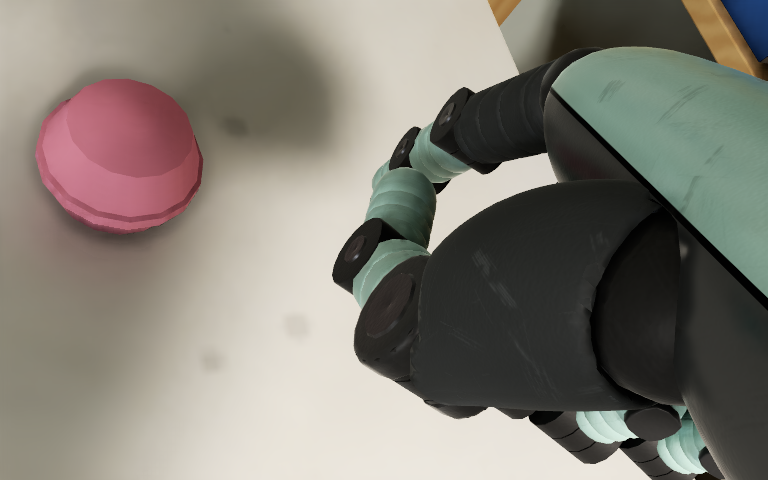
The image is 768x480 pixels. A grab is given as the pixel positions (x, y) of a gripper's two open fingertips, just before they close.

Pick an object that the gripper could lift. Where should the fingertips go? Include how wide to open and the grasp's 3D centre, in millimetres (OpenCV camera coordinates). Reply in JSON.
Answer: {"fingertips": [[6, 133], [222, 197]], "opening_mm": 87, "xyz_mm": [-110, -30, 289]}

